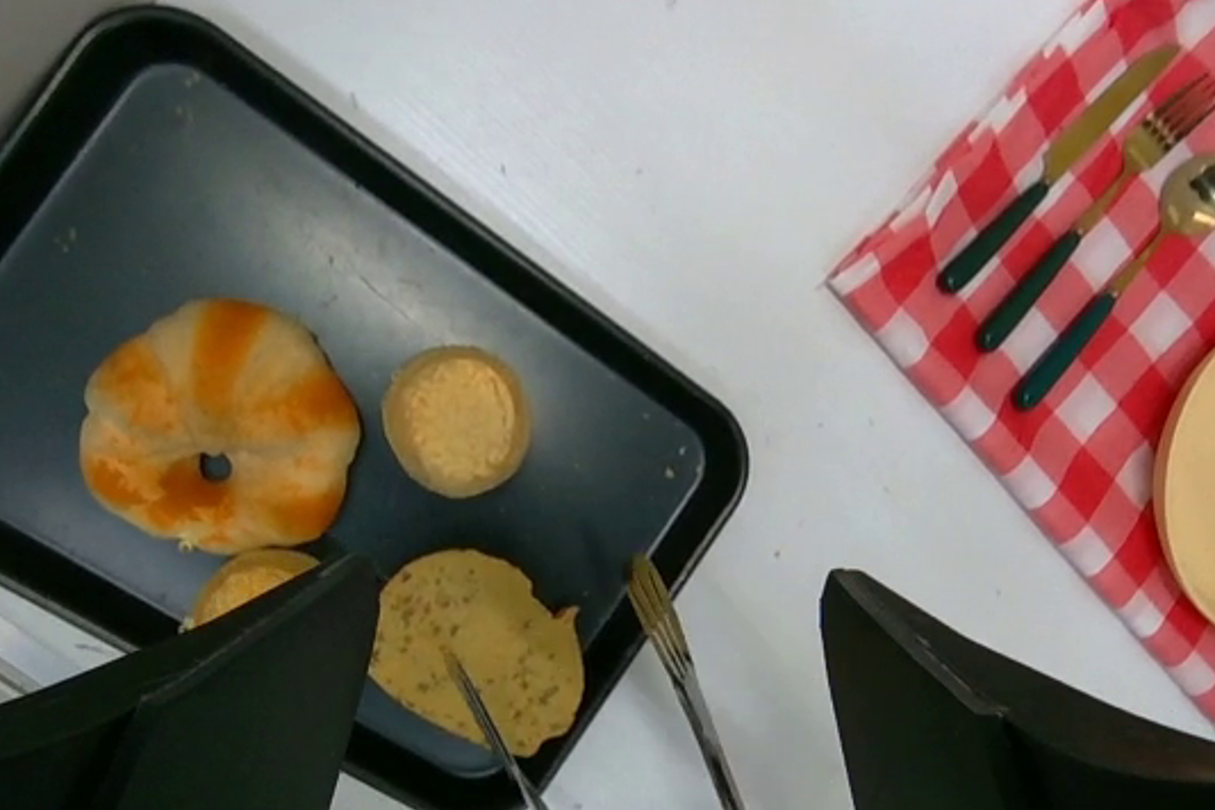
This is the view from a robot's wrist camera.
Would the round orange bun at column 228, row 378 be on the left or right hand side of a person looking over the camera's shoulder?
left
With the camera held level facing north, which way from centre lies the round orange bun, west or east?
west
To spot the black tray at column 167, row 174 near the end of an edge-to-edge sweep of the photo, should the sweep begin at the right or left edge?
right
